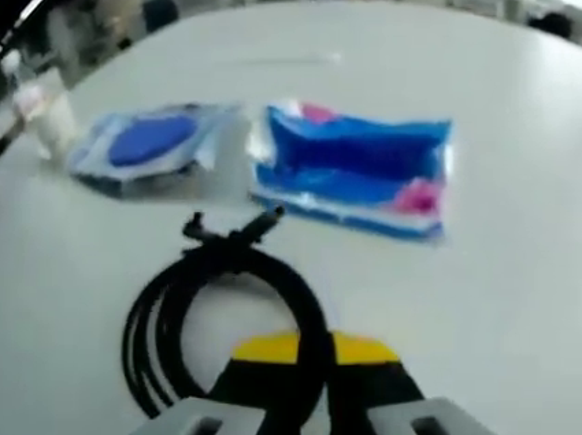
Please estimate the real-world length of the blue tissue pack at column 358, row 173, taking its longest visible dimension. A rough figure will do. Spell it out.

Thirteen centimetres.

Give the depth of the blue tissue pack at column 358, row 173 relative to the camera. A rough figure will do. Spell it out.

Nineteen centimetres.

